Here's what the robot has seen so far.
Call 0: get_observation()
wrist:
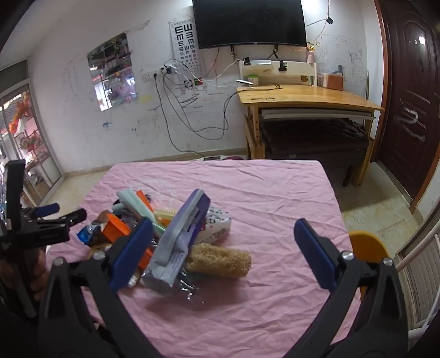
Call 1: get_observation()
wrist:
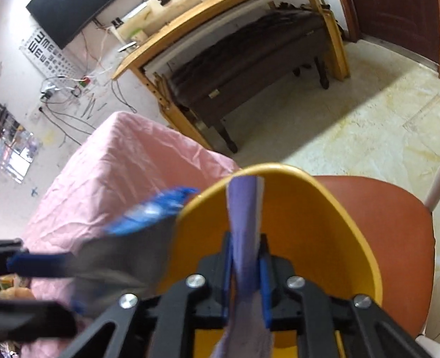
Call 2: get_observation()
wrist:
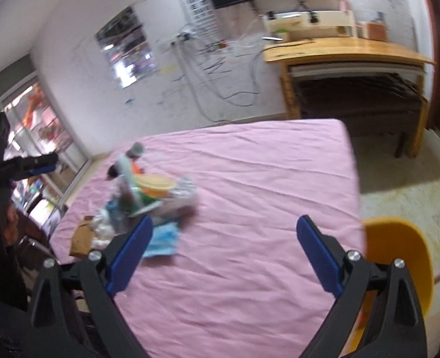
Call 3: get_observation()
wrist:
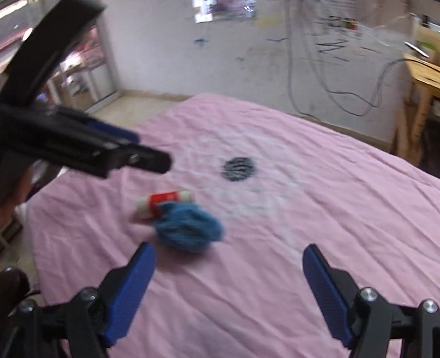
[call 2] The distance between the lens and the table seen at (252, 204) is 21.3 cm.
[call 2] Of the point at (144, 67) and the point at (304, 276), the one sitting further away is the point at (144, 67).
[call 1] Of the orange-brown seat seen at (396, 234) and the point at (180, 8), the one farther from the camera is the point at (180, 8).
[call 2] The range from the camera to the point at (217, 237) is 19.8 cm.
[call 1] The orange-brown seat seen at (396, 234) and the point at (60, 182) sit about 53.9 cm from each other.
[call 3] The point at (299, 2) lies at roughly 111.1 cm from the camera.
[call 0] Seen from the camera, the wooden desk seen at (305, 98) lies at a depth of 90.0 cm.
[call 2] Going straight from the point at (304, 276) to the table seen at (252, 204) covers 10.3 cm.
